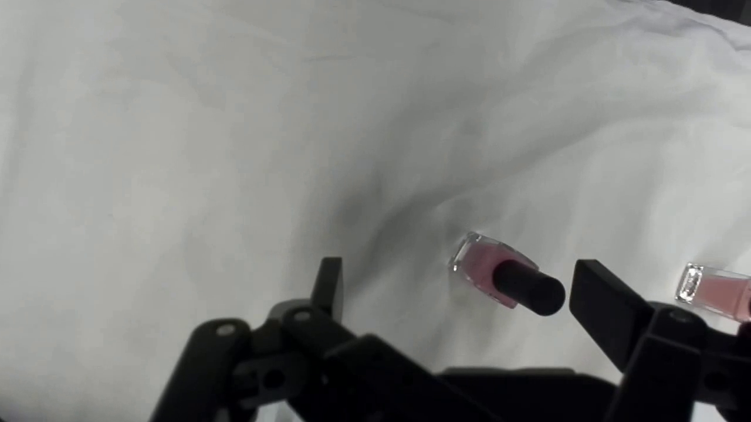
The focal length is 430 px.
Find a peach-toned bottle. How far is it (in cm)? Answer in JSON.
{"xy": [717, 292], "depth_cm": 26.0}
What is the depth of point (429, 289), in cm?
25.8
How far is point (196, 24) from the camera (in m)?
0.23
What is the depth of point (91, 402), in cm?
23.7
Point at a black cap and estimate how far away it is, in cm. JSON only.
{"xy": [532, 288], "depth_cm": 18.7}
